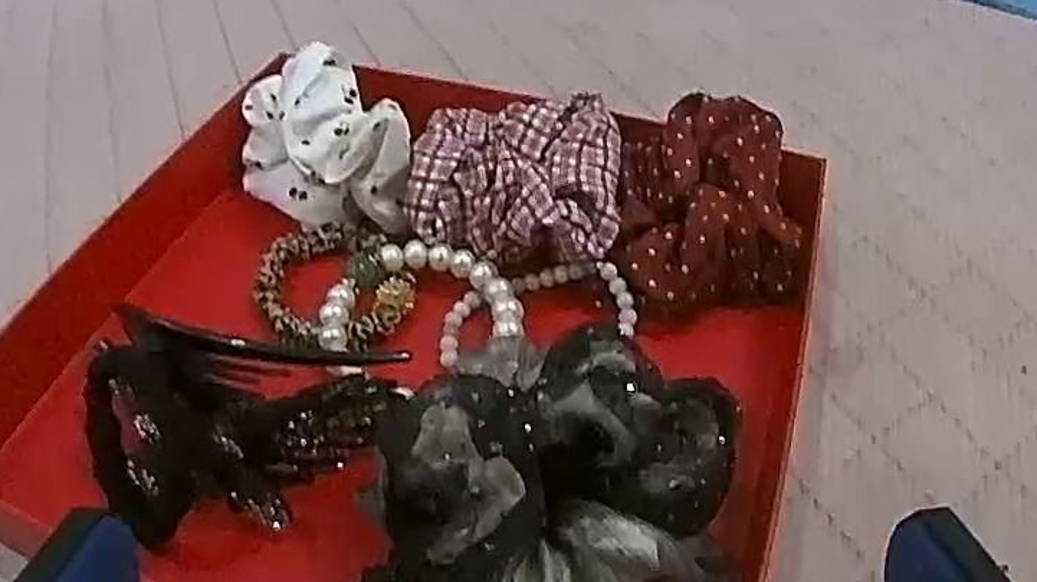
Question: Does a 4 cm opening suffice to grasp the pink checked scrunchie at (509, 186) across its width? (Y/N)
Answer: N

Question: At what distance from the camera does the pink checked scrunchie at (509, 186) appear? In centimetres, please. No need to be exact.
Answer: Relative to the camera, the pink checked scrunchie at (509, 186) sits at a depth of 29 cm.

